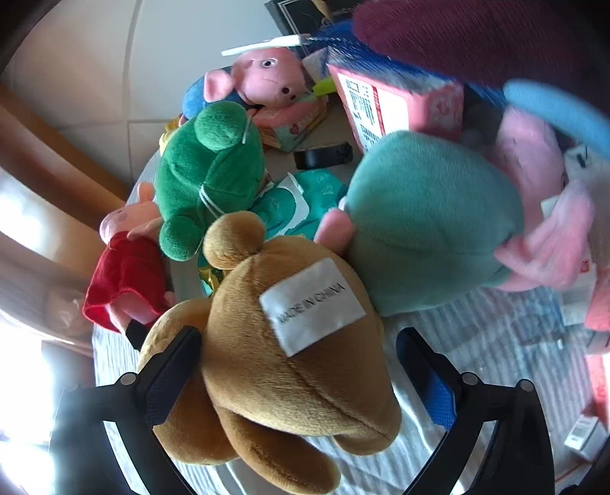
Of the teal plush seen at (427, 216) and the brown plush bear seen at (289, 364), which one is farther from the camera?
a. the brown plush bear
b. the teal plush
b
